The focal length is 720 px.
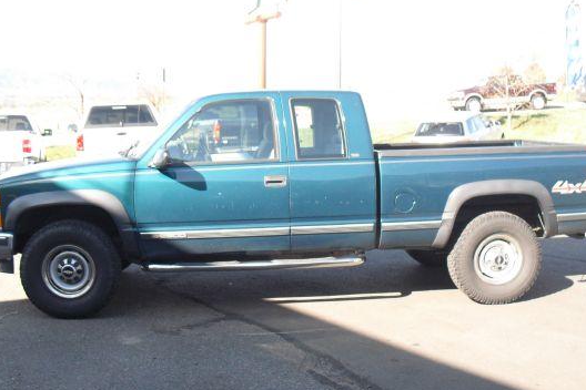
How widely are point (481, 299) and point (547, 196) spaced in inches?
44.5

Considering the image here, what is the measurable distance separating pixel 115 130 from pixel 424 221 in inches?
352

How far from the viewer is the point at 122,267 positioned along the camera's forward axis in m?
6.65

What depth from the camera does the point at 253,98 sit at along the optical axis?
253 inches

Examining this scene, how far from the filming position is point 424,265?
8.36 metres

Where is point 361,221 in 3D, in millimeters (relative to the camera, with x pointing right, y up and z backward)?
(604, -231, -6333)

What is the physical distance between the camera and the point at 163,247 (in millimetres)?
6212

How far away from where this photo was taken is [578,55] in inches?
1387

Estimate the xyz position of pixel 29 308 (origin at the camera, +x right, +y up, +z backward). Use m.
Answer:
(-2.41, -1.04, -6.55)

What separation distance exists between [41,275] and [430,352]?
10.8ft

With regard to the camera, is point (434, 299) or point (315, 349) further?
point (434, 299)

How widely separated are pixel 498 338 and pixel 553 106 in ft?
106

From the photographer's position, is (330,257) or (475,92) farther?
(475,92)

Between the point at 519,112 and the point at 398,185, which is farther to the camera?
the point at 519,112

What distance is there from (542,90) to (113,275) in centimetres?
3064

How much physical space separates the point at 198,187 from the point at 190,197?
11 cm

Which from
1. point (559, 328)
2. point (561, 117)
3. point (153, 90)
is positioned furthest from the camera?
point (153, 90)

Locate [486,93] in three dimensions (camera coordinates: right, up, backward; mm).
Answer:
(9018, 4728, -33362)

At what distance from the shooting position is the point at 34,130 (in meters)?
16.1

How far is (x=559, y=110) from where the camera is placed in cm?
3149

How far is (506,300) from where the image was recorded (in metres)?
6.68

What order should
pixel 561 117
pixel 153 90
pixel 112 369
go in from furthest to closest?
pixel 153 90
pixel 561 117
pixel 112 369

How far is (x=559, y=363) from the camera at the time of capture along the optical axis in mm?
5073
